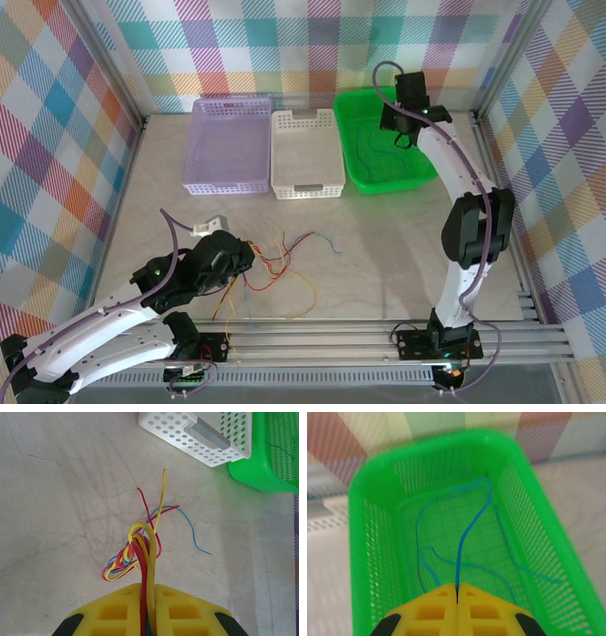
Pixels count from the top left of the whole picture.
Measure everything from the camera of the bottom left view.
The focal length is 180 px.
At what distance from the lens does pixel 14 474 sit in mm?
203

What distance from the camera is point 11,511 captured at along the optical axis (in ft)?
0.649

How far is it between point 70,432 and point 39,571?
180mm

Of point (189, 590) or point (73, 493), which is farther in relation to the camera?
point (189, 590)

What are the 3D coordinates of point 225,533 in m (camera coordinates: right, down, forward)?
(0.175, 0.019, 0.405)

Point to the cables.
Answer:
(140, 549)

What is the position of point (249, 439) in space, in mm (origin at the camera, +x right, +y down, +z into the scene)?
(192, -158, 338)

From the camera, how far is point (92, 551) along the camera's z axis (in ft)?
0.796

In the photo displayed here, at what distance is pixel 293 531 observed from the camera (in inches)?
24.23

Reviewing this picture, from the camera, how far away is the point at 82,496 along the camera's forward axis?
0.792 ft

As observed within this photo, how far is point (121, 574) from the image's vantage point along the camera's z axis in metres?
0.257

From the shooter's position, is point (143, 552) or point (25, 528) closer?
point (143, 552)

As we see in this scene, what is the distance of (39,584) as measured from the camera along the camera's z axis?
205 millimetres

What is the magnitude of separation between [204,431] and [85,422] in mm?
172

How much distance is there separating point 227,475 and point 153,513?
24.2 centimetres

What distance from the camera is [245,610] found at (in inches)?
16.38

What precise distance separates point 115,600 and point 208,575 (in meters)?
0.325

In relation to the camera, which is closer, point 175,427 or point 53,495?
point 53,495
